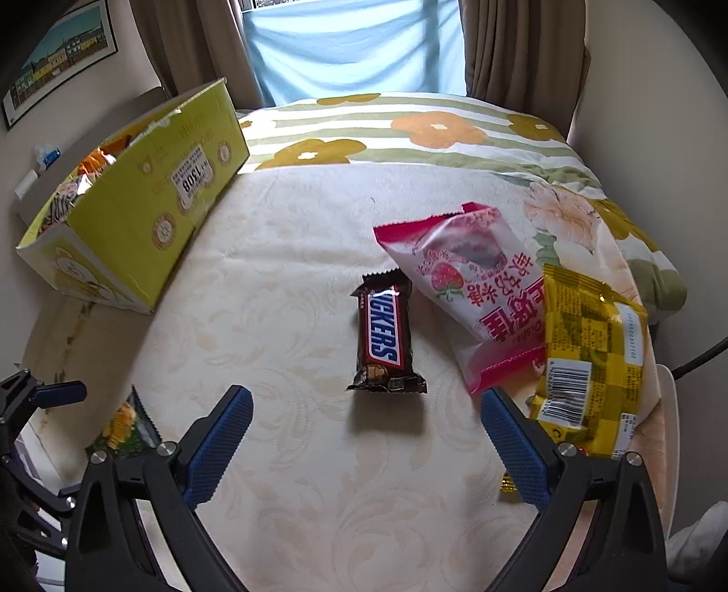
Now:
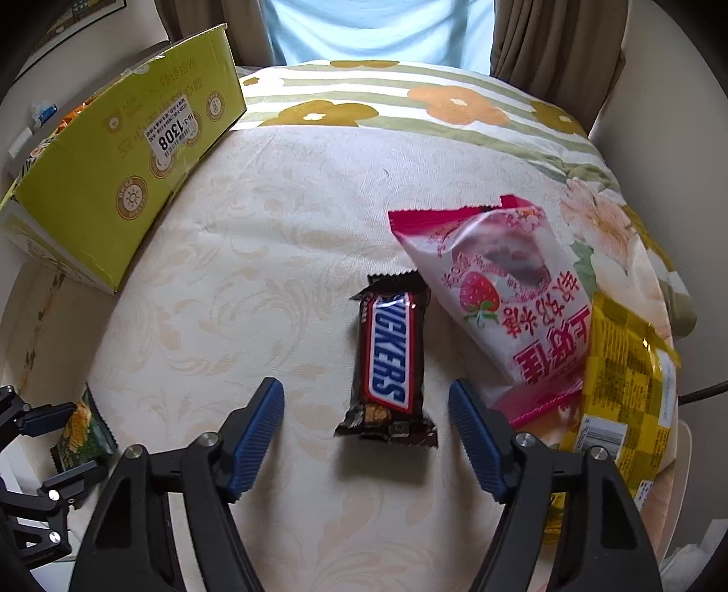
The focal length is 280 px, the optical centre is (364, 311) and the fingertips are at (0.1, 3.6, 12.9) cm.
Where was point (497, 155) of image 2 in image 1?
[466, 173]
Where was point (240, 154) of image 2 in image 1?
[250, 194]
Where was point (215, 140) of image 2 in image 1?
[226, 183]
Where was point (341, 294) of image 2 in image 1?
[344, 294]
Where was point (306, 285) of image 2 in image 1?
[316, 291]
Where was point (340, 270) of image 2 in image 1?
[342, 277]
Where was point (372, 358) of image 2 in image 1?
[369, 331]
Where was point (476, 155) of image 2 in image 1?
[447, 176]
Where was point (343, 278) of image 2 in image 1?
[345, 283]
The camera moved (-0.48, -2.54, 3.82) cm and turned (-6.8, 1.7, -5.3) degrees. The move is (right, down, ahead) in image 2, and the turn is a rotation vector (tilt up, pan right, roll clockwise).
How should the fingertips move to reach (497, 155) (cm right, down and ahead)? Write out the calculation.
Same point in image 1: (466, 173)
Lens distortion: too large to triangulate
Estimated depth ≈ 19.9 cm
Right of the camera ≈ 11.7 cm
Down from the camera ≈ -13.8 cm
Offset = (right, down, depth) − fingertips = (11.7, -13.8, 19.9) − (0.1, 3.6, 12.9) = (11.6, -17.4, 7.0) cm
Between the fingers? no
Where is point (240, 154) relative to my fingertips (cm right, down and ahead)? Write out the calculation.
Same point in image 1: (250, 194)
Lens distortion: too large to triangulate
Estimated depth ≈ 20.8 cm
Right of the camera ≈ -11.3 cm
Down from the camera ≈ -14.3 cm
Offset = (right, down, depth) − fingertips = (-11.3, -14.3, 20.8) − (0.1, 3.6, 12.9) = (-11.4, -17.9, 7.9) cm
Between the fingers? no
